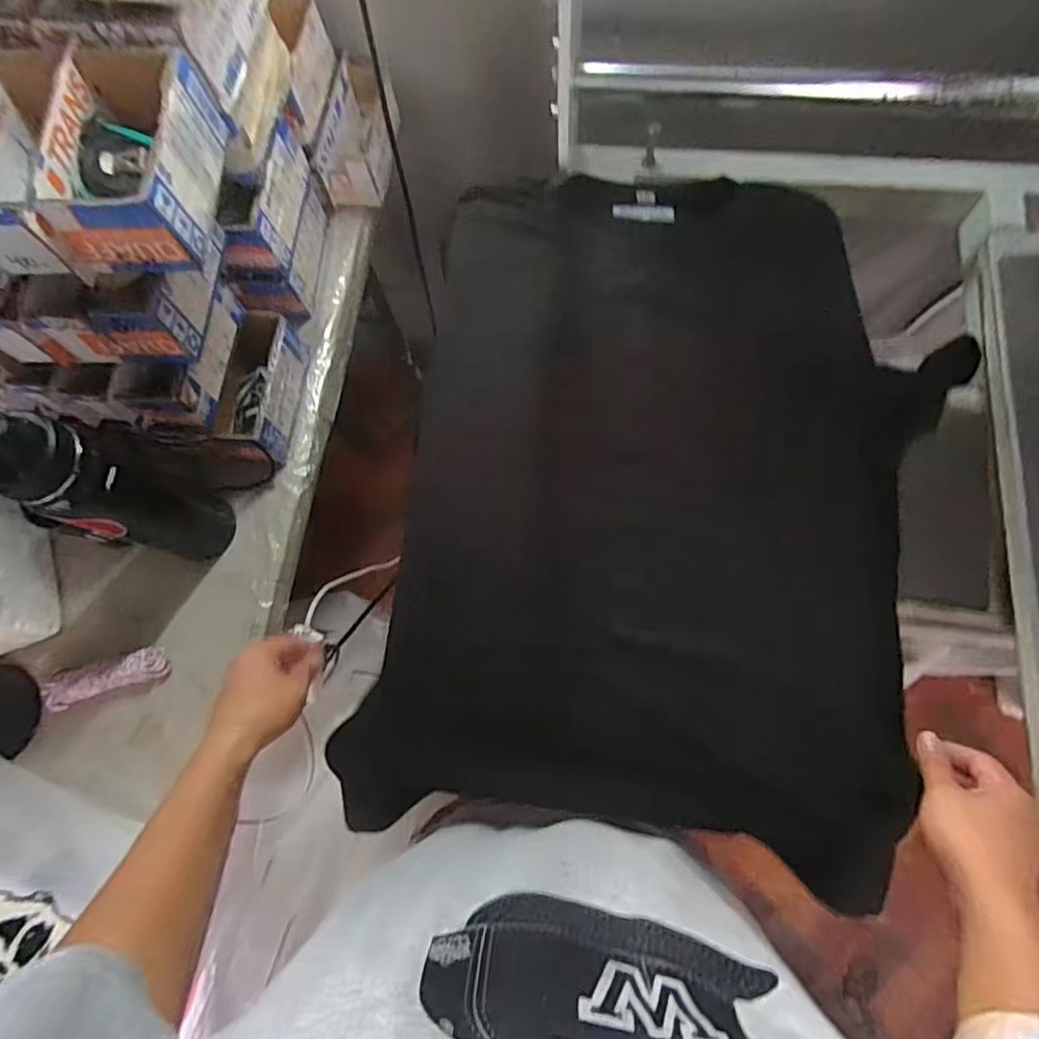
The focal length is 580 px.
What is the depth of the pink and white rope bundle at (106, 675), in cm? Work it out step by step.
Opposite edges: (42, 698), (169, 659)
Real size: about 14.6 cm
Size in the image = sqrt((169 - 42)^2 + (698 - 659)^2) = 133 px
Depth = focal length * real size / size in the image = 580 * 14.6 / 133 = 63.7 cm
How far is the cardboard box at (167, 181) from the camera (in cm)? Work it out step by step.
Opposite edges: (128, 49), (128, 268)
Real size: about 17.8 cm
Size in the image = 268 - 49 = 219 px
Depth = focal length * real size / size in the image = 580 * 17.8 / 219 = 47.1 cm
